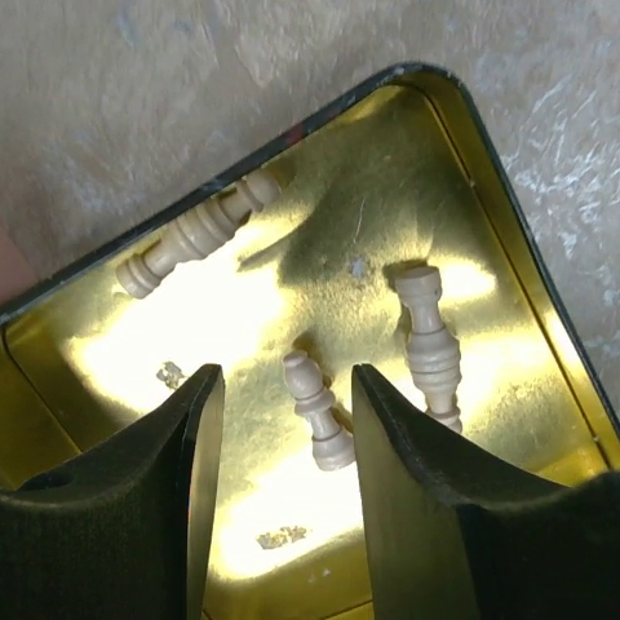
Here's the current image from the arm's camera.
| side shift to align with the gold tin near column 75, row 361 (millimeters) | left 77 |
